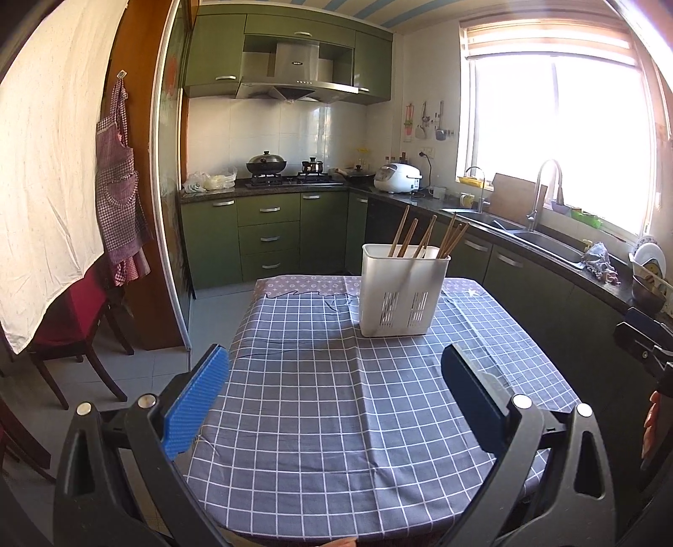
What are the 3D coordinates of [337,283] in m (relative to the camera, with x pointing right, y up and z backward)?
(0.009, -0.019, -0.648)

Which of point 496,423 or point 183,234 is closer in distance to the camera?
point 496,423

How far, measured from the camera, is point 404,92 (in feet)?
6.03

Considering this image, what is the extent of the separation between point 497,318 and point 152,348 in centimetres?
171.5

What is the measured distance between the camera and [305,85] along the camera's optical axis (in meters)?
1.56

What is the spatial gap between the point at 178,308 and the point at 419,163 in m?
2.03

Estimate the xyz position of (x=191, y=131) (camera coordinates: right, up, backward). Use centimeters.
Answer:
(-121.2, 122.0, -169.9)

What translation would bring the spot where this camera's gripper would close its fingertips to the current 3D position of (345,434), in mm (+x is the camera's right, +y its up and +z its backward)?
(14, -164, -149)

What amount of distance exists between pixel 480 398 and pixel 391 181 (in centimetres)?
175.2

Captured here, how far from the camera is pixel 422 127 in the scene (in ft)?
5.89

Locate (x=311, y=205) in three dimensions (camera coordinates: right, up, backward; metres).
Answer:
(-0.169, 0.528, -1.913)

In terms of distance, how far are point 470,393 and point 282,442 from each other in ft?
0.88

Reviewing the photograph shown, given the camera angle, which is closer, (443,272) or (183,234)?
(443,272)

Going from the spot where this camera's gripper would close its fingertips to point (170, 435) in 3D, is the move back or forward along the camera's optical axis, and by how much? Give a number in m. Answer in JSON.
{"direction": "back", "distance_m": 0.073}

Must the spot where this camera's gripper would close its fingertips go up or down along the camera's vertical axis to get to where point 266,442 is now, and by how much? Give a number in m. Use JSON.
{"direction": "down", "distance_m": 0.169}

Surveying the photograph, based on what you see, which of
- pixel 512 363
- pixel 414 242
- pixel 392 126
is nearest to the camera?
pixel 512 363

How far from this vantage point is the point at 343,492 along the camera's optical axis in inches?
8.13

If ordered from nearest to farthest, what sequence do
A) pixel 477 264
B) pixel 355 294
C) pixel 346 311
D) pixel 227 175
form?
pixel 346 311 → pixel 355 294 → pixel 477 264 → pixel 227 175

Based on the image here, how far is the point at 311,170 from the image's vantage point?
2047 mm

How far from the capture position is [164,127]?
3.406 feet

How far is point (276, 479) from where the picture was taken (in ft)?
0.71

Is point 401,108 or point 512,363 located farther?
point 401,108

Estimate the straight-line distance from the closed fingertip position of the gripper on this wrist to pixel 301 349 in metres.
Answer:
0.31

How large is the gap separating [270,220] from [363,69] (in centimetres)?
156.5

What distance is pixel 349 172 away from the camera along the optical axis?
208.2 cm

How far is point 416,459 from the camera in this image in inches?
9.54

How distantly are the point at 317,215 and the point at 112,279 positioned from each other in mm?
1496
